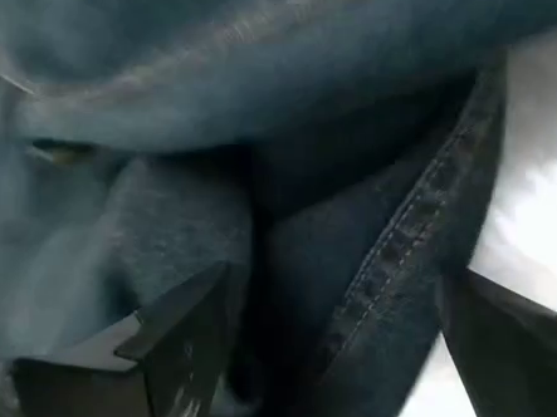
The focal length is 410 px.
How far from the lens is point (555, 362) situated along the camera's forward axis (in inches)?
2.41

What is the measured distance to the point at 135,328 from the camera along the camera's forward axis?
0.224 feet

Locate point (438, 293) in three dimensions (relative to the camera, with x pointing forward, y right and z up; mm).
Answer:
(109, 44, -23)

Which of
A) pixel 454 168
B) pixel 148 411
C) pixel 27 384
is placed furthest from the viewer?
pixel 454 168

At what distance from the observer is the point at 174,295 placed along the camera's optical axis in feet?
0.270

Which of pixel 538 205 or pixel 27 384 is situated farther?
pixel 538 205

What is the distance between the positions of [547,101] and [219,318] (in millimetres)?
124

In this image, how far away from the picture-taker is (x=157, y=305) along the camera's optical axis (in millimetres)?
77

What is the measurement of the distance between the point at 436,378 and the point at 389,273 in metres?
0.056

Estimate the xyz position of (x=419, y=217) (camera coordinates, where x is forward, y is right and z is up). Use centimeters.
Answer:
(11.7, 4.1, -0.3)

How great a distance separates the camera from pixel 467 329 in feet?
0.286

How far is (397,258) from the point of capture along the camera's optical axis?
4.66 inches

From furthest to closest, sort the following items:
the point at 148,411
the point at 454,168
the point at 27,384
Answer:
the point at 454,168 → the point at 148,411 → the point at 27,384

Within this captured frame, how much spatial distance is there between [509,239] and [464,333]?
0.203ft

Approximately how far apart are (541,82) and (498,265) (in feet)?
0.205

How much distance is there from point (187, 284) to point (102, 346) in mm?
27

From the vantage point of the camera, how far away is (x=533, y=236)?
0.130m

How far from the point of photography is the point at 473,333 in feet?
0.276

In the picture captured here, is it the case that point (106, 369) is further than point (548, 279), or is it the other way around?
point (548, 279)

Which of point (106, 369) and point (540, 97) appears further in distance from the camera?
point (540, 97)

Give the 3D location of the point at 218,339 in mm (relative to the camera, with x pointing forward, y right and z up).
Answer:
(89, -13, -29)

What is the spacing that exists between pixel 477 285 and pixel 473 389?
22 millimetres

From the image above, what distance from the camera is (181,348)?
0.070 metres
